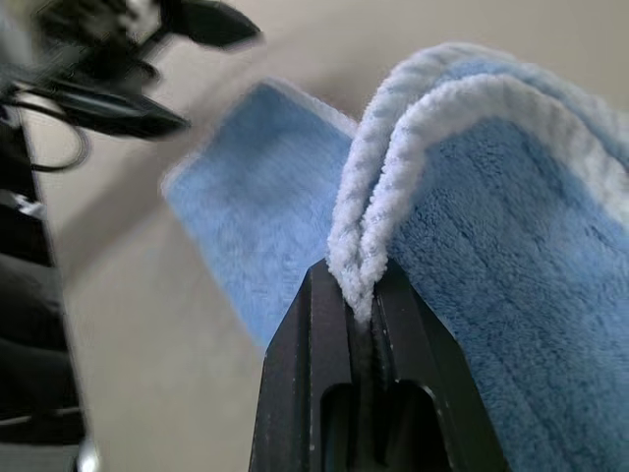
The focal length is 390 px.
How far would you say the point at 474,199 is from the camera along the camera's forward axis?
0.092 meters

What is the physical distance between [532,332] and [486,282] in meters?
0.014

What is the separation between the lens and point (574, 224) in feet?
0.284

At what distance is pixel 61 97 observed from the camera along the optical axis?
0.184m

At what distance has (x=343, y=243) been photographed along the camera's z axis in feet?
0.242

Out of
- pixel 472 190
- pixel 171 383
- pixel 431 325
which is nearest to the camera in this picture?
pixel 431 325

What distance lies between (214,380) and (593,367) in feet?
0.564

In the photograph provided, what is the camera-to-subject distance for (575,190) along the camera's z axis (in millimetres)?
84

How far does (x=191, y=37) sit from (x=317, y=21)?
0.365ft

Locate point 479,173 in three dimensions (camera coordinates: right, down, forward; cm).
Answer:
(4.0, -1.4, 9.1)

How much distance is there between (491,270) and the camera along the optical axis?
3.60 inches

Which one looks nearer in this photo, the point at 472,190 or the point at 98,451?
the point at 472,190

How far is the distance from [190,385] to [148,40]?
20.0 cm

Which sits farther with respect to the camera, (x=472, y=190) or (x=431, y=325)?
(x=472, y=190)

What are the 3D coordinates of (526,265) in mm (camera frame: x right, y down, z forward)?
(51, 7, 90)

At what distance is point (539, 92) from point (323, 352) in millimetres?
71

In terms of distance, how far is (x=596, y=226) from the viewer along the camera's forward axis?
8.3cm

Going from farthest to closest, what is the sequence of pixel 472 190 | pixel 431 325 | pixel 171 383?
pixel 171 383 > pixel 472 190 > pixel 431 325

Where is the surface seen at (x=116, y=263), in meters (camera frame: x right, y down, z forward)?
(-0.139, 0.020, 0.280)

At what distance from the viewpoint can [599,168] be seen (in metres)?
0.078

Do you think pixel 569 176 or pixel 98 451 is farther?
pixel 98 451

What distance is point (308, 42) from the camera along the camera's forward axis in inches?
11.07

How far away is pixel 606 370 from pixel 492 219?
0.038m
